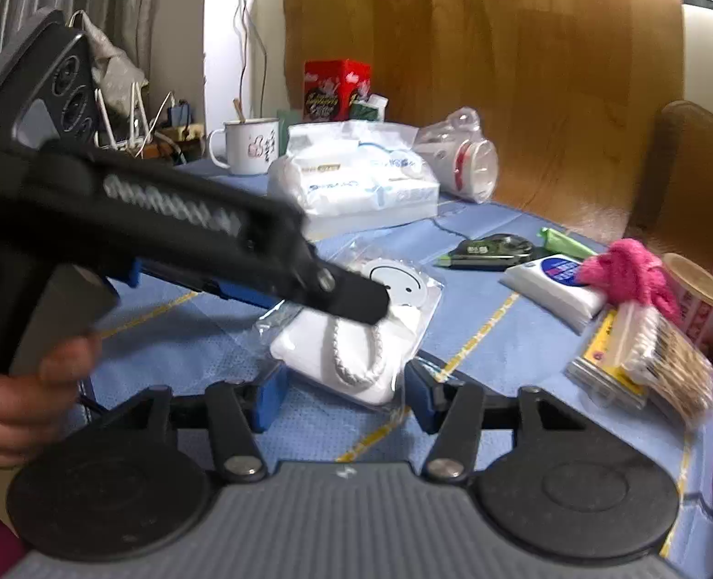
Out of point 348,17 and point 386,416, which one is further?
point 348,17

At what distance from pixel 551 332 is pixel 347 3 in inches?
25.25

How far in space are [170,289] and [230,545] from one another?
0.220m

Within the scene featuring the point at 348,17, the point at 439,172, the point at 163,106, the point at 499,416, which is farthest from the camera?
the point at 163,106

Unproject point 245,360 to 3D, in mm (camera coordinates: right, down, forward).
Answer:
(-58, 37, 171)

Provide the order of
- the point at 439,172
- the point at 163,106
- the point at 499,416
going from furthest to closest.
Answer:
the point at 163,106, the point at 439,172, the point at 499,416

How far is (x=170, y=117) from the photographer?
656 mm

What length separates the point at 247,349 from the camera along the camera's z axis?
17.8cm

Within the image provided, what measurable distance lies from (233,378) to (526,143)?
0.490 m

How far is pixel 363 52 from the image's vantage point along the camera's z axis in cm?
52.0

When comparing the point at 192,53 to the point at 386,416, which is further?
the point at 192,53

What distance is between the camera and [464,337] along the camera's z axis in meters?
0.191

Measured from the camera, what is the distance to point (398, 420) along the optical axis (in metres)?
0.143

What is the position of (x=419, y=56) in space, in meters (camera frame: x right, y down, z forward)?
(0.109, -0.387, 0.469)

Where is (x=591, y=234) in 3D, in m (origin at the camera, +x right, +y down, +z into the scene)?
(0.314, -0.073, 0.376)

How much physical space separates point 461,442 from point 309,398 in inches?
3.63

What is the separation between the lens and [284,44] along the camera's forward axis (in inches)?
24.11

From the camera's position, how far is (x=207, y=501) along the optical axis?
4.6 cm

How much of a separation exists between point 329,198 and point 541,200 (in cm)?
33.8

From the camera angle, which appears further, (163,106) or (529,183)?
(163,106)

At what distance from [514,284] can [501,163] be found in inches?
12.35

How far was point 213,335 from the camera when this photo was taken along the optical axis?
0.606 feet

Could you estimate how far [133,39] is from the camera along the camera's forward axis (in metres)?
0.696
